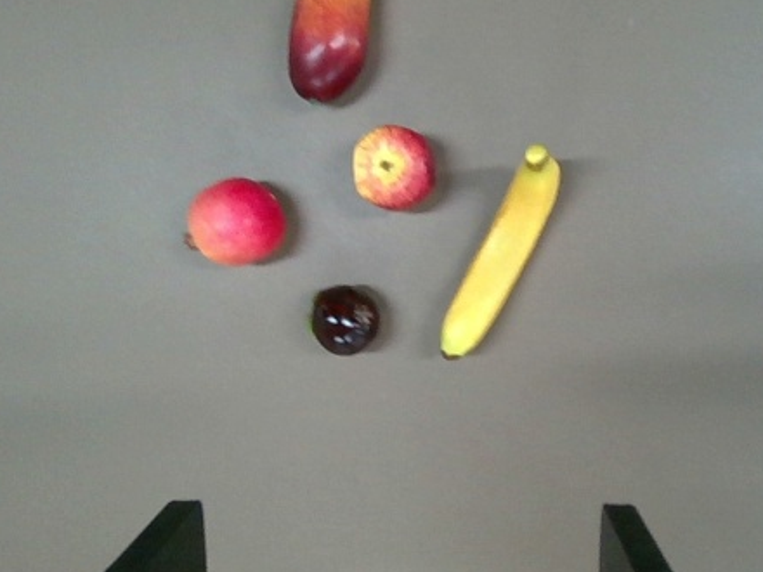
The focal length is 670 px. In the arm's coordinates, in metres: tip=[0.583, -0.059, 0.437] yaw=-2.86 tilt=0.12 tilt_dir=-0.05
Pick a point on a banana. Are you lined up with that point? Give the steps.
Banana: at (505, 250)
Spot straight below the gripper: (486, 334)
Gap right in the picture ~ 0.017 m
Gap up in the picture ~ 0.070 m
Picture right, in the arm's axes = (cos(yaw), sin(yaw)) = (cos(-2.86), sin(-2.86)) = (-0.961, -0.278)
Picture up, in the arm's axes = (-sin(yaw), cos(yaw)) = (0.278, -0.961)
Move = gap right * picture right + gap up * picture up = 0.017 * (-0.961, -0.278) + 0.070 * (0.278, -0.961) = (0.003, -0.072) m
New position = tip + move = (0.583, -0.059) + (0.003, -0.072) = (0.586, -0.131) m
Distance to move = sqrt(0.003**2 + (-0.072)**2) = 0.072 m
Lined up (within 0.02 m)? 0.072 >= 0.02, so no
